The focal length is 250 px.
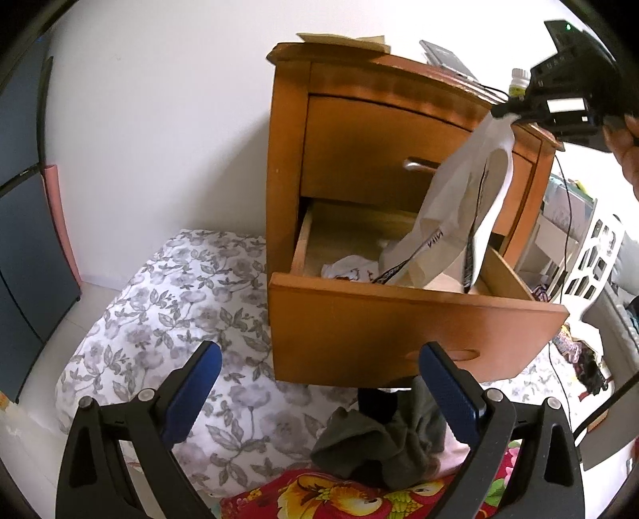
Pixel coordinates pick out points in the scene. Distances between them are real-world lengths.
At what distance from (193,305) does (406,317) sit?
1.559 ft

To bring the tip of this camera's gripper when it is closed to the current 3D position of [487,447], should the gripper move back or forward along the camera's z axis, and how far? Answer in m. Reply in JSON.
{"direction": "back", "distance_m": 0.090}

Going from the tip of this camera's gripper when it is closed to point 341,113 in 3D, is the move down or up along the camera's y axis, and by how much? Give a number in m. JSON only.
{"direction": "up", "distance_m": 0.242}

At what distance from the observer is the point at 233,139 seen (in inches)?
25.01

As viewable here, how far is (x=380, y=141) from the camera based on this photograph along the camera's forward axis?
0.946 ft

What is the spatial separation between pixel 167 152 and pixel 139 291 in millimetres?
491

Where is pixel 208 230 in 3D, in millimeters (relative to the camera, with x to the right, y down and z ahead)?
(-387, -149, 785)

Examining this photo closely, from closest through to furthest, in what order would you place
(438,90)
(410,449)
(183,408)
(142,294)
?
(183,408) < (410,449) < (438,90) < (142,294)

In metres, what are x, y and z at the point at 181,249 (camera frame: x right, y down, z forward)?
(-0.428, -0.074, 0.674)

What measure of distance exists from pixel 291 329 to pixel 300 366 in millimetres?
62

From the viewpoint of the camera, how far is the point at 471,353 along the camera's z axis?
0.239 meters

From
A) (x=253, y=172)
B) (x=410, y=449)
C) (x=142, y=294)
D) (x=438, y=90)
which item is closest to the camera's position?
(x=410, y=449)

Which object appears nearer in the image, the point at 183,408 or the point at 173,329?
the point at 183,408

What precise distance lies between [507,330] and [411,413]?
0.145 m

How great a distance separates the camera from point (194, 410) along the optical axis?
0.077m

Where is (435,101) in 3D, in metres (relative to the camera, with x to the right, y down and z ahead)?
(0.156, -0.230, 0.240)

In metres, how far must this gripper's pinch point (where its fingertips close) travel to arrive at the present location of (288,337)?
0.098

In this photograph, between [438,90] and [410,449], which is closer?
[410,449]

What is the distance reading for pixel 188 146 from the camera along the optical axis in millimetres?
644

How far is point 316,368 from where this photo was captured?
25.1 centimetres

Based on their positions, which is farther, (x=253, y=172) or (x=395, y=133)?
(x=253, y=172)

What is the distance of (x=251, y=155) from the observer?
2.174 ft

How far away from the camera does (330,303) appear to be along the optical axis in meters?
0.194

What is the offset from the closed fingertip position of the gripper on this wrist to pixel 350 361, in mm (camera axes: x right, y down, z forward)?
(33, 56, 111)

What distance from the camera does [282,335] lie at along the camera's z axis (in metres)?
0.220

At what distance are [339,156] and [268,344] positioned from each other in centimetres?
35.3

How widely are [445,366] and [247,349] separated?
0.414 m
